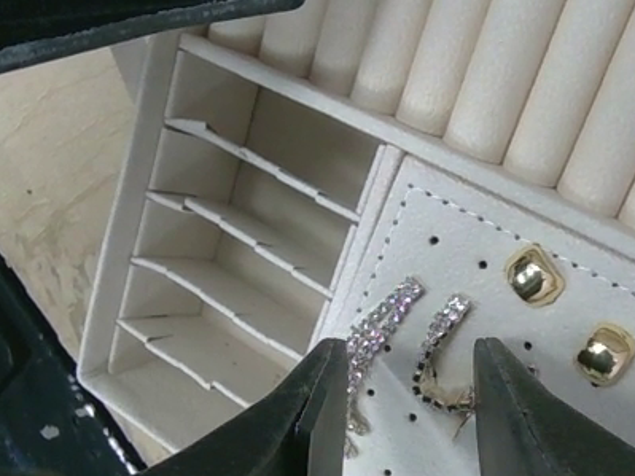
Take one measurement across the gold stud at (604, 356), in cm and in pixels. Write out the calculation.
Real size: about 1.2 cm
Edges: (589, 379), (624, 329)
Size in the image = sqrt((624 - 589)^2 + (379 - 329)^2) = 61 px
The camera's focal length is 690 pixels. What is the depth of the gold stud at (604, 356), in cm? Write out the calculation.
Depth = focal length * real size / size in the image = 690 * 1.2 / 61 = 13.6 cm
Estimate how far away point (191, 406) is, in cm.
19.2
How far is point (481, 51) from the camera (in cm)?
14.8
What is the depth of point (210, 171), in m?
0.197
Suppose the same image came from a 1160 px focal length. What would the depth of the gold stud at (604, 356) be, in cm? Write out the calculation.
Depth = focal length * real size / size in the image = 1160 * 1.2 / 61 = 22.8 cm
